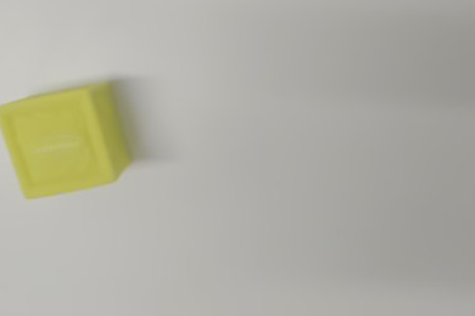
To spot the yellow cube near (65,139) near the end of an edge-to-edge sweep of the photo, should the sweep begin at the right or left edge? right
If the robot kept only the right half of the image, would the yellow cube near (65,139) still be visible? no
